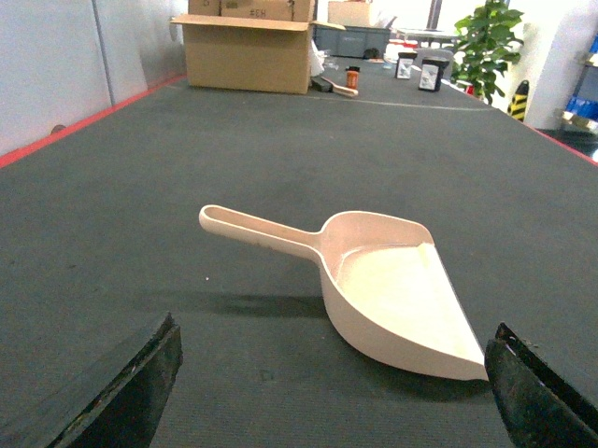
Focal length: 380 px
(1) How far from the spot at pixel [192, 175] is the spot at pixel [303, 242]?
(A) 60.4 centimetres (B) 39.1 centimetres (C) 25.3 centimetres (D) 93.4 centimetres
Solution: B
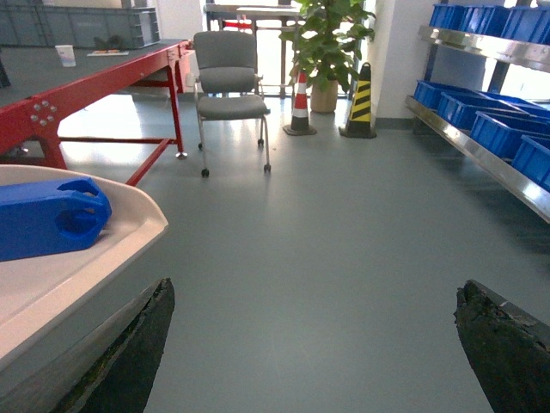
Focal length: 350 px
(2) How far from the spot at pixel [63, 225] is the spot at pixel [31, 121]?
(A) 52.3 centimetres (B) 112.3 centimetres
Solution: B
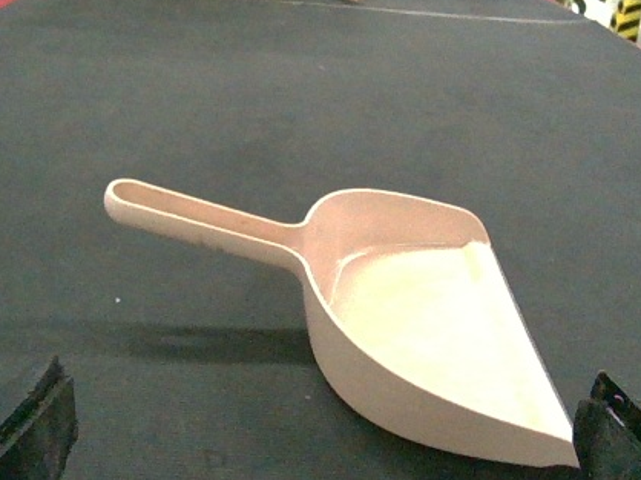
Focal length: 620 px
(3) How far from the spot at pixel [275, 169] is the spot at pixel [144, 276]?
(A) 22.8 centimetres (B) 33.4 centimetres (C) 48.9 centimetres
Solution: A
